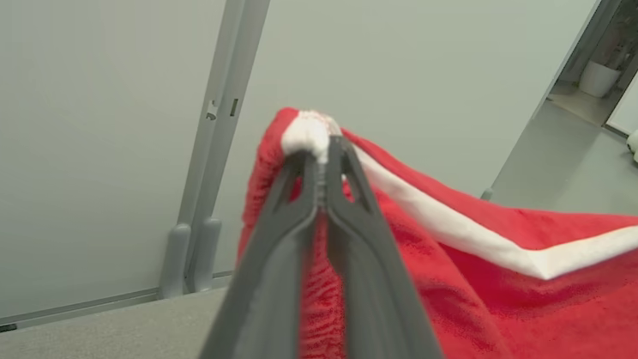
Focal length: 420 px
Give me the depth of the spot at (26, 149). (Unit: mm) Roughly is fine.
526
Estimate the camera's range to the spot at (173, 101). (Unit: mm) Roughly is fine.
600
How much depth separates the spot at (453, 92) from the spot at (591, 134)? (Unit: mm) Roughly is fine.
2696
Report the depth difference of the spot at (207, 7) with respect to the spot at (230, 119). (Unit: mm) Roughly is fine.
-134
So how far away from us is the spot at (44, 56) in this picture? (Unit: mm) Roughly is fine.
472
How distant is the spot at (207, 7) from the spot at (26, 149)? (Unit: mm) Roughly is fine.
302
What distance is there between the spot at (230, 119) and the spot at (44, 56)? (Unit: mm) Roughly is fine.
280
